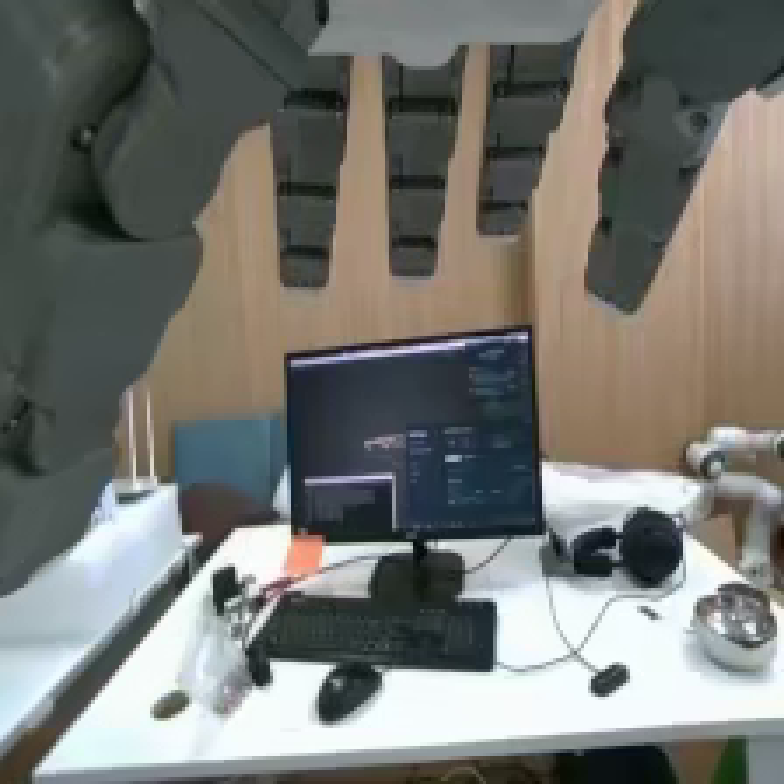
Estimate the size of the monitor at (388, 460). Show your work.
Real span ≈ 52.8 cm
Edge pixels: (292, 467), (536, 450)
Span in the image = √((536 - 292)² + (467 - 450)²) = 245 px
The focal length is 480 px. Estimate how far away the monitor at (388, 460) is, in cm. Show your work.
Distance from the camera = focal length × real span / span in the image = 480 × 52.8 / 245 = 103.4 cm
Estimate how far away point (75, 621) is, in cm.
97.2
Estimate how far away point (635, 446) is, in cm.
251.9
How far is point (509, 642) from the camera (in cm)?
83.6
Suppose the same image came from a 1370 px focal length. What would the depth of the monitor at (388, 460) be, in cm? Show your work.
Distance from the camera = focal length × real span / span in the image = 1370 × 52.8 / 245 = 295.2 cm
